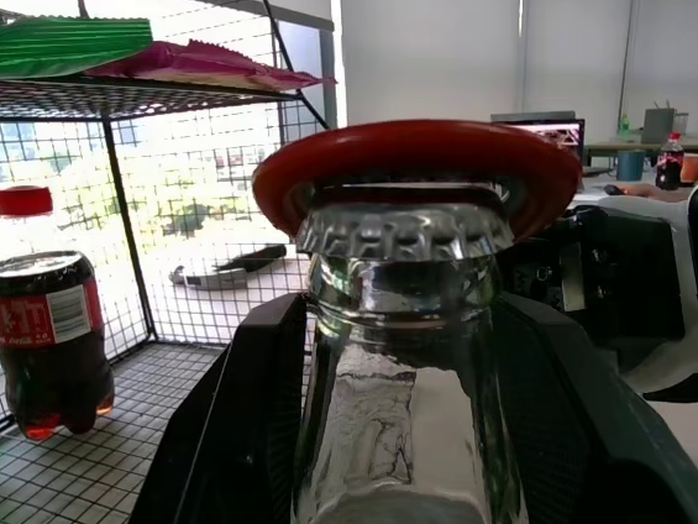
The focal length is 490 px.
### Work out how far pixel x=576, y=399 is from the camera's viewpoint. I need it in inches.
Approximately 2.5 in

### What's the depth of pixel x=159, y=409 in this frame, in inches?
Approximately 13.4 in

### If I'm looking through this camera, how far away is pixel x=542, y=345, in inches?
Approximately 2.9 in

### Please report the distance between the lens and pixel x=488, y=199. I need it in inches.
Approximately 2.9 in

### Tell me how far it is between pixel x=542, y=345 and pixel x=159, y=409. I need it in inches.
Approximately 12.8 in

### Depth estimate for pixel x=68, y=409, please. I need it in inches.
Approximately 12.0 in

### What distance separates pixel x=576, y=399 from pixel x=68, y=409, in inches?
Approximately 12.9 in

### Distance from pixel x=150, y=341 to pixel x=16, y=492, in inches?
Approximately 7.5 in

